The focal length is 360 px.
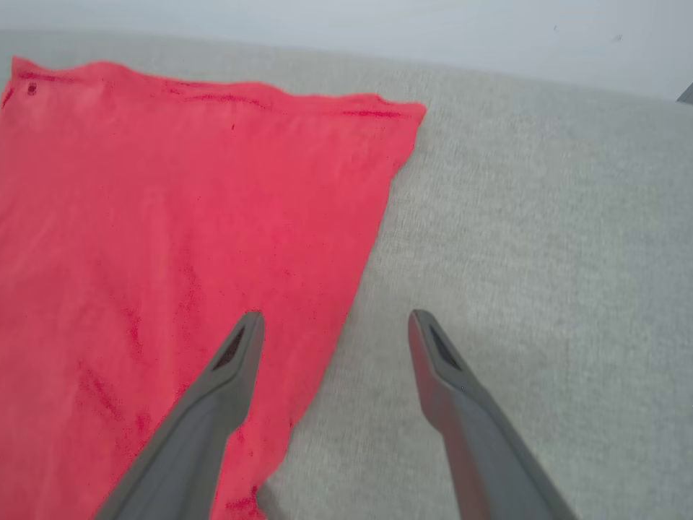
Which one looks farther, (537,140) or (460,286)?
(537,140)

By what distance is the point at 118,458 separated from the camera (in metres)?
0.18

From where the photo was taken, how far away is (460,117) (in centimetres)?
27.4

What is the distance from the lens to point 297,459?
0.605 feet

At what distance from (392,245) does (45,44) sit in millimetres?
407

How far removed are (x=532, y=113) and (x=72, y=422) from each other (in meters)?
0.37

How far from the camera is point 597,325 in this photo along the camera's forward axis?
0.21m

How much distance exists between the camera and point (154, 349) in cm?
20.0

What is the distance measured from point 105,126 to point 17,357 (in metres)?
0.18

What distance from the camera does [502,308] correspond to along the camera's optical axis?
0.21m

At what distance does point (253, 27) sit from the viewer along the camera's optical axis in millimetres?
451

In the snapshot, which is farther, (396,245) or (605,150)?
(605,150)

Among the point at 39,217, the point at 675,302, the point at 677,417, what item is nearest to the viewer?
the point at 677,417

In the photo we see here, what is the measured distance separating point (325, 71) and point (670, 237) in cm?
27.5

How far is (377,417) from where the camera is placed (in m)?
0.19

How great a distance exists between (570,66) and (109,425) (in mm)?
549

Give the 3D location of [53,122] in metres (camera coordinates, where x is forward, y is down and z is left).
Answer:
(0.279, -0.114, 0.242)

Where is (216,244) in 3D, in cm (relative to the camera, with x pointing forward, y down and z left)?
(22.8, -1.0, 8.4)

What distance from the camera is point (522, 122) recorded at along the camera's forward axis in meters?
0.27

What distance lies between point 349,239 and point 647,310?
6.98 inches

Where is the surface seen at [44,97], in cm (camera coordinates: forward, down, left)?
(29.3, -14.3, 26.4)

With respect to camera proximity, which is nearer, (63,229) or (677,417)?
(677,417)

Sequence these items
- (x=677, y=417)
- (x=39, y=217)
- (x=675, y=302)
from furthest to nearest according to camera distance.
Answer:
(x=39, y=217) → (x=675, y=302) → (x=677, y=417)
